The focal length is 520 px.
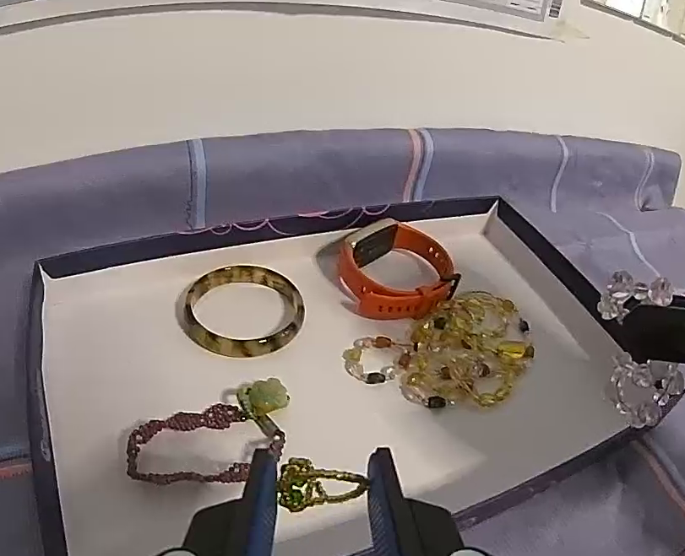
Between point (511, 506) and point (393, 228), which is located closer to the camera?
point (511, 506)

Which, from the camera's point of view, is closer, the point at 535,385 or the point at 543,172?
the point at 535,385

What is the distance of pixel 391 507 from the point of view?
9.2 cm

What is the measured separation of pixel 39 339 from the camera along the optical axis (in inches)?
8.05

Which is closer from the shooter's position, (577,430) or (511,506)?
(511,506)

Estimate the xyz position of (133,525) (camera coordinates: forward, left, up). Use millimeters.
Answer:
(168, 78, -92)

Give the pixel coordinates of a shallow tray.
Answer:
(51,372)

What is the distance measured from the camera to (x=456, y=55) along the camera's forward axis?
1.233ft

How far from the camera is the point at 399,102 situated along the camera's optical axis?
382mm

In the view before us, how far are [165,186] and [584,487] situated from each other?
29.7 cm

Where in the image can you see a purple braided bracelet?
(188,444)

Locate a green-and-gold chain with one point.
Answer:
[316, 486]

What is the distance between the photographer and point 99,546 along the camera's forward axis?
0.514 ft

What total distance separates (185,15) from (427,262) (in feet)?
0.71

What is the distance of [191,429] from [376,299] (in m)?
0.12

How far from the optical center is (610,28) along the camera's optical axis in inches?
16.29

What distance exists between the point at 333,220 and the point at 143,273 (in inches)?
4.43

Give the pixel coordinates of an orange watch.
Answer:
[392,281]

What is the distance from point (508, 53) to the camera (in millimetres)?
393

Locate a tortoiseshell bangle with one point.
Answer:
[241,319]

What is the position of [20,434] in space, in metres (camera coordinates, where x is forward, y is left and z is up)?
(0.189, 0.141, -0.065)

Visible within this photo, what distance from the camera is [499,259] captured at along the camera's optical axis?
346 millimetres
